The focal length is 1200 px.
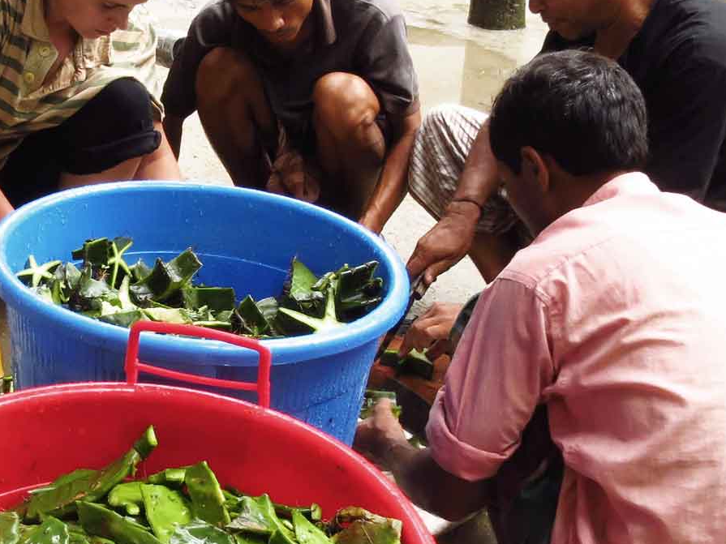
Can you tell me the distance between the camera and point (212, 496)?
1.64 metres

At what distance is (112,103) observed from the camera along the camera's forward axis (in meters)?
2.89

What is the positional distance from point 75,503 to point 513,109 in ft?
3.20

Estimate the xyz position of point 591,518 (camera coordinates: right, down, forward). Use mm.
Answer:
(350, 380, 1881)

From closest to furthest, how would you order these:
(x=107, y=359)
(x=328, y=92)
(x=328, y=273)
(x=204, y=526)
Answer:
(x=204, y=526)
(x=107, y=359)
(x=328, y=273)
(x=328, y=92)

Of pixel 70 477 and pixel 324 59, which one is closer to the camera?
pixel 70 477

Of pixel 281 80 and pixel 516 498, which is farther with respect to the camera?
pixel 281 80

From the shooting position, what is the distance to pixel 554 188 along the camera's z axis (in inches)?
81.9

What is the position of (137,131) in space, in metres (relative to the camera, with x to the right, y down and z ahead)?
(-0.57, -0.35, 2.97)

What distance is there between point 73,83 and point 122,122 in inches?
6.4

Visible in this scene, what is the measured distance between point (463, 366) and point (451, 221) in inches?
38.7

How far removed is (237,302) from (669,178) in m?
0.97

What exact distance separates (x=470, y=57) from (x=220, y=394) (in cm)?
409

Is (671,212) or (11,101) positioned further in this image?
(11,101)

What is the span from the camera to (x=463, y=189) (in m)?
2.93

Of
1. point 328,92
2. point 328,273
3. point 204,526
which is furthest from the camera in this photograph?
point 328,92

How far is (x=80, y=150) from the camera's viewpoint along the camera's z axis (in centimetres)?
293

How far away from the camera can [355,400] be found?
2.13 metres

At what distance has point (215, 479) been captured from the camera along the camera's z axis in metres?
1.66

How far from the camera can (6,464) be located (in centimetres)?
168

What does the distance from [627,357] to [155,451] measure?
70cm

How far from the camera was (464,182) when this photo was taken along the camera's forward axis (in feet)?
9.65

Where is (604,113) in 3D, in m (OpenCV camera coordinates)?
(0.39, -0.26, 1.97)
